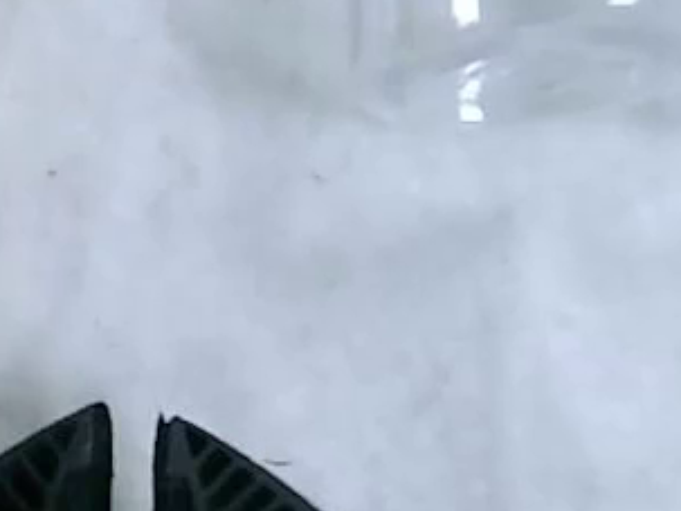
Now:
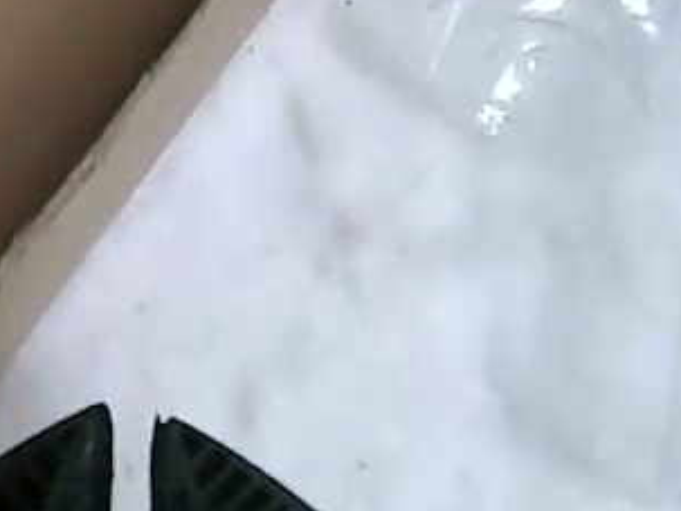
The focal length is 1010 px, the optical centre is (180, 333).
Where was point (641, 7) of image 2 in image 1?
out of view
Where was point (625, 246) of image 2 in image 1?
out of view
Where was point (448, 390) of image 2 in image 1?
[131, 61]
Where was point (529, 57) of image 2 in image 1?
out of view
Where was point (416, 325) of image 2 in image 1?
out of view
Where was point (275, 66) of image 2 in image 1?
out of view
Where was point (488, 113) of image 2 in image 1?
out of view
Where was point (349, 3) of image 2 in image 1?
out of view
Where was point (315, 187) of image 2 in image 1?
out of view
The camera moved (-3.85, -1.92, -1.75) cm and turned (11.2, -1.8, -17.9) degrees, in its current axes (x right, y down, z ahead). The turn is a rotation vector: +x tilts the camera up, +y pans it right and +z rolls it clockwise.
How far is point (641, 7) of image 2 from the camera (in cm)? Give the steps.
Match in image 1: out of view, so can't triangulate
Depth ≈ 18.7 cm
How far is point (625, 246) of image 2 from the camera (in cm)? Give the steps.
Match in image 1: out of view, so can't triangulate
Depth ≈ 17.5 cm
